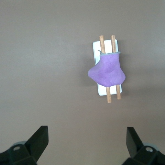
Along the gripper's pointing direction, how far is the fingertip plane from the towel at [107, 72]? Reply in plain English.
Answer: 310 mm ahead.
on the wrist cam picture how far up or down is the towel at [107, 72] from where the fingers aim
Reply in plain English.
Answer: 74 mm up in the wrist view.
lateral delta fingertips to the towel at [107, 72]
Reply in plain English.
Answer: Maybe 49 mm right.
